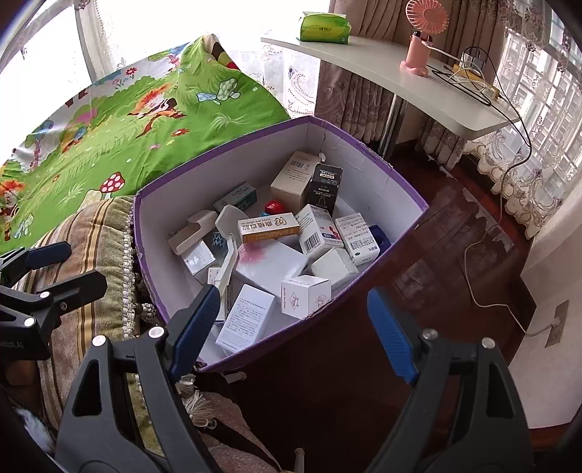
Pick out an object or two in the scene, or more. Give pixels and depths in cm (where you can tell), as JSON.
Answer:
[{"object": "black carton", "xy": [325, 186], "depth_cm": 29.3}, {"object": "tall beige carton", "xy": [292, 178], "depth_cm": 33.9}, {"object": "green tissue pack", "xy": [324, 27]}, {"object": "pink small fan", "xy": [420, 40]}, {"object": "white desk", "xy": [400, 72], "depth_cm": 30.9}, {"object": "white plastic brush handle", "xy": [228, 264], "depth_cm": 26.3}]

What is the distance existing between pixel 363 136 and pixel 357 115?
5.64 inches

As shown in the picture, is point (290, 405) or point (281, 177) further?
point (290, 405)

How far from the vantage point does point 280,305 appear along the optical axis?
9.94 inches

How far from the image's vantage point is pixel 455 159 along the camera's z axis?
1.059 m

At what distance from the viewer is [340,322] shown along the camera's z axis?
0.771 meters

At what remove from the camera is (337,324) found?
766 millimetres

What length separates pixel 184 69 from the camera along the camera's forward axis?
16.26 inches

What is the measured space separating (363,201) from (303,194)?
9.7cm

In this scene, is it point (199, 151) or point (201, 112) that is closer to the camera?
point (199, 151)

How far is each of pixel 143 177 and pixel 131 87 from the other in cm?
50.4

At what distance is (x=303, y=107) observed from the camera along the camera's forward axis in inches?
39.56

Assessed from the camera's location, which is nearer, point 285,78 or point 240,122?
point 240,122

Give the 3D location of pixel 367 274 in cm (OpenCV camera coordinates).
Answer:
(6.9, 4.6, 20.1)

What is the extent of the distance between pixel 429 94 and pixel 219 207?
0.378m

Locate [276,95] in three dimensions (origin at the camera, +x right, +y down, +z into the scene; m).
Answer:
(-0.078, -0.564, 0.854)

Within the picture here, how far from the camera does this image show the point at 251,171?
356 mm

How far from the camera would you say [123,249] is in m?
0.176
